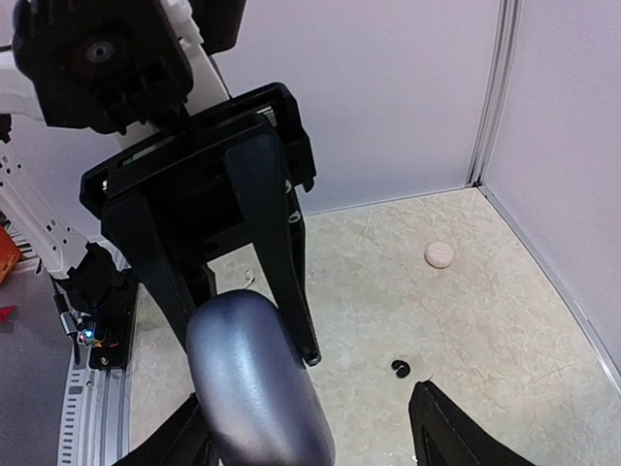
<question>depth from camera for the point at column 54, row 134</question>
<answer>0.462 m</answer>
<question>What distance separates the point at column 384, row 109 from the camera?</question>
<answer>0.570 m</answer>
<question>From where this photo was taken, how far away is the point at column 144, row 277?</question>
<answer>0.101 m</answer>
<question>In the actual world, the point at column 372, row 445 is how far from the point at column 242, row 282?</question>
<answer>0.317 m</answer>
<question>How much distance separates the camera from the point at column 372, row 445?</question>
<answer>0.336 m</answer>
